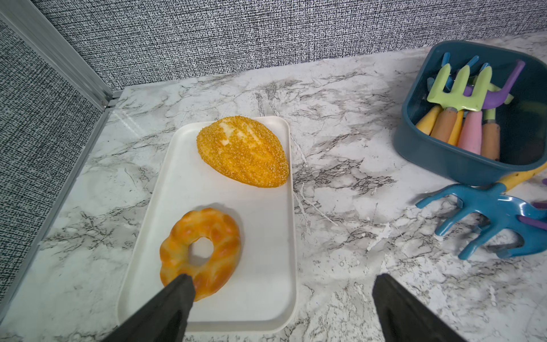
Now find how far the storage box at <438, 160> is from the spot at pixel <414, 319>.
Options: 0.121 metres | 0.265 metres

0.265 metres

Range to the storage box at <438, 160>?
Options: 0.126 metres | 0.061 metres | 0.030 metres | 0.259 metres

0.259 metres

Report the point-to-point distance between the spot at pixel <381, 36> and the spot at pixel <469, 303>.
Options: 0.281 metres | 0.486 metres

0.486 metres

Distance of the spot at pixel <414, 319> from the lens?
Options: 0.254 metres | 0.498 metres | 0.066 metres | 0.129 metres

0.066 metres

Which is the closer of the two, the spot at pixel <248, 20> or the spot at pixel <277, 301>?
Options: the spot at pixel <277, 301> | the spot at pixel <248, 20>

the spot at pixel <277, 301>

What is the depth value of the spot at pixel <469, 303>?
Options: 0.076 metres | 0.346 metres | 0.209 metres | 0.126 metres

0.209 metres

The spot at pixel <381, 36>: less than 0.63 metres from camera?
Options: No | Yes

Yes

